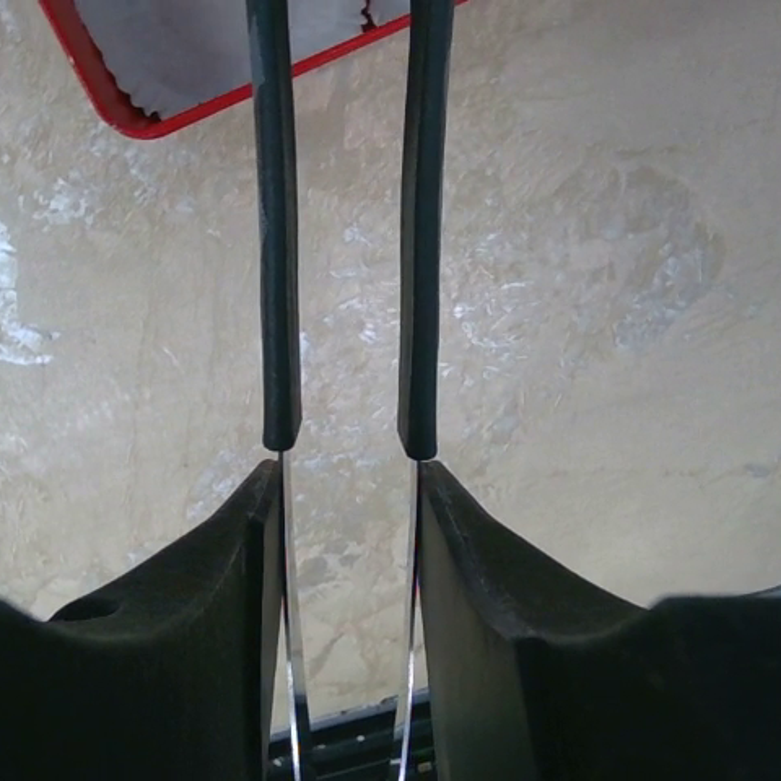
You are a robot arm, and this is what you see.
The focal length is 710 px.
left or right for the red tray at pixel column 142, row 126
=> Left
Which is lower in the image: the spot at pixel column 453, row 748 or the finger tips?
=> The spot at pixel column 453, row 748
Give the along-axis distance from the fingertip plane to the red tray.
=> Around 9.9 cm
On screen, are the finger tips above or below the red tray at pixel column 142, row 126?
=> Below
